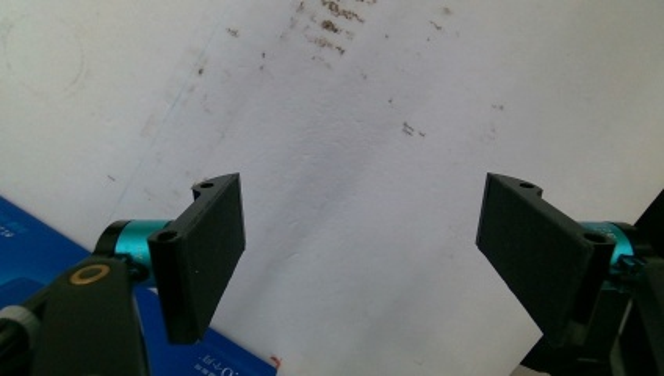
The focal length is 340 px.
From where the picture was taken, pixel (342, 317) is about 240 mm away.
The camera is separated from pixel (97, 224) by 232 mm.
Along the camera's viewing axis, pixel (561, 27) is 210 mm out.
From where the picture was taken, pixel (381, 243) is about 231 mm away.
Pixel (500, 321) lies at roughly 239 mm from the camera.
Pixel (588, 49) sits 212 mm from the camera.
